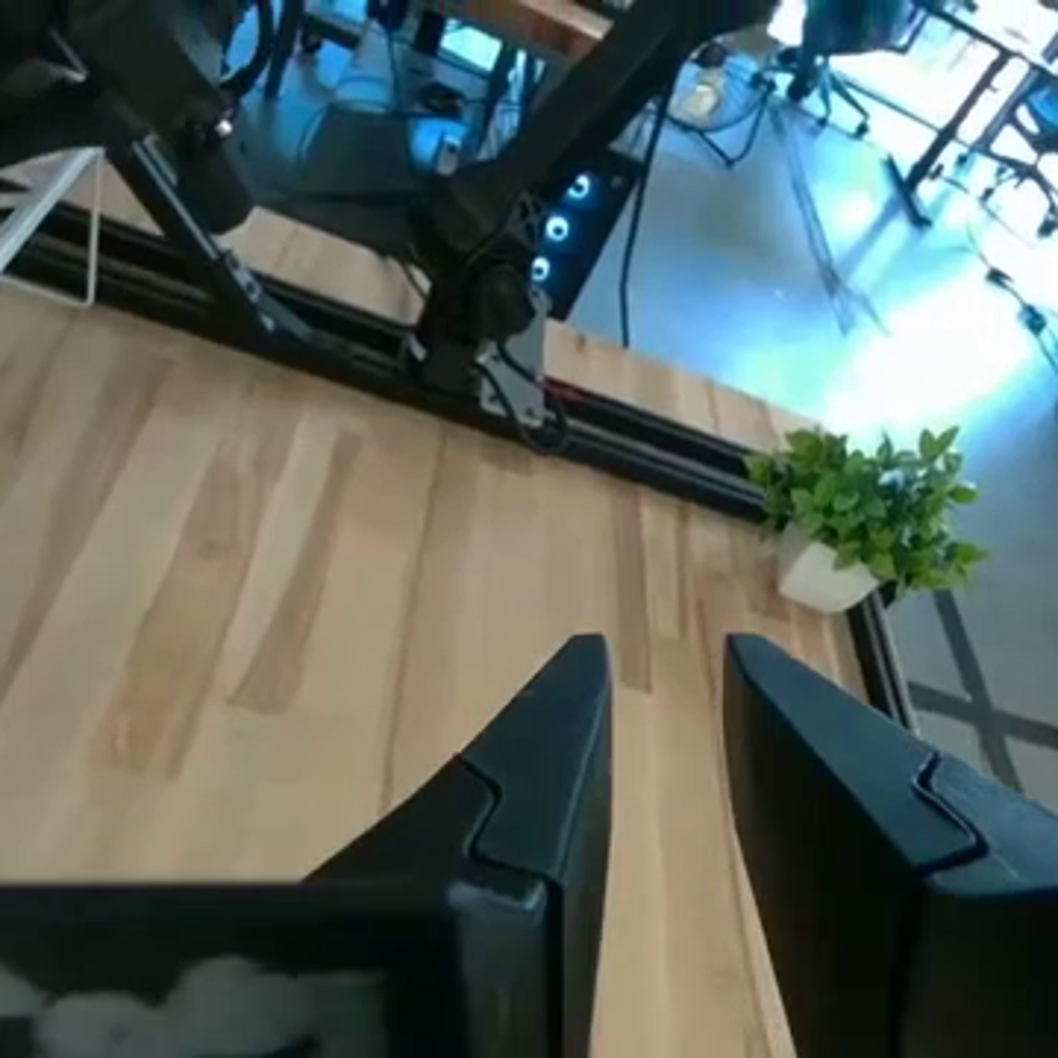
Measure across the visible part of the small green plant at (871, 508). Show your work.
Real size ≈ 13.6 cm
Edges: (765, 508), (956, 508)
Size in pixels = 956 − 765 = 191 px
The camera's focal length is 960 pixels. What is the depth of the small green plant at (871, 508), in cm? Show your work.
Depth = focal length × real size ÷ size in pixels = 960 × 13.6 ÷ 191 = 68.4 cm
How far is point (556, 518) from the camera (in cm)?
70.4
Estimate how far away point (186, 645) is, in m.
0.509
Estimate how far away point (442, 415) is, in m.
0.725
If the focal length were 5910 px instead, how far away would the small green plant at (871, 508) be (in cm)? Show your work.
Depth = focal length × real size ÷ size in pixels = 5910 × 13.6 ÷ 191 = 420.8 cm
